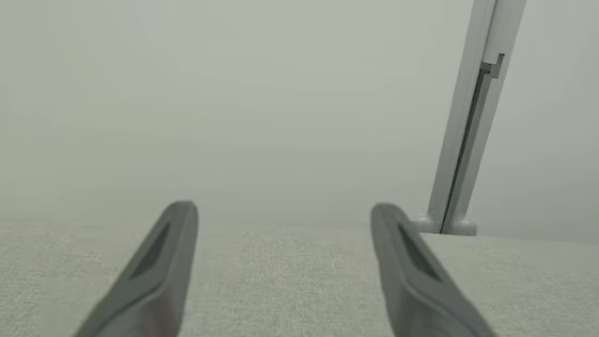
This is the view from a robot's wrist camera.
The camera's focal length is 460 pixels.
Can you tell how far the spot at pixel <570, 10> is from the camera? (in inches) Digits only.
25.0

depth of the spot at pixel <431, 6>
(in inches) Digits only.
25.0

Verify: the spot at pixel <258, 307> has smaller depth from the camera than the spot at pixel <169, 98>.
Yes.

how far apart the spot at pixel <258, 307> and the spot at pixel <258, 331>
(in inches) Digits only.
1.0

what is distance of the spot at pixel <258, 331> to the camera
(in inches) Digits only.
11.6

Please tell me the depth of the spot at pixel <66, 110> as seen from the camera. (in inches) Digits only.
27.1

The spot at pixel <375, 74> — depth? (in inches) Digits only.
26.4

